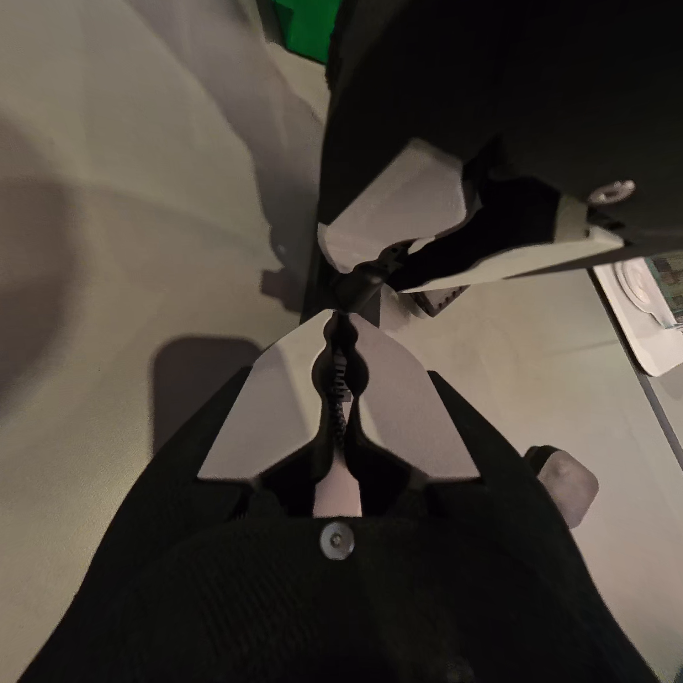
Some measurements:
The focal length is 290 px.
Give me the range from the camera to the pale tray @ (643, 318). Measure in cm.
approximately 35.4 cm
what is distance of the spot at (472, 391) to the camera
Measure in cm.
approximately 20.3 cm
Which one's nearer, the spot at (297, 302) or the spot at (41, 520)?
the spot at (41, 520)
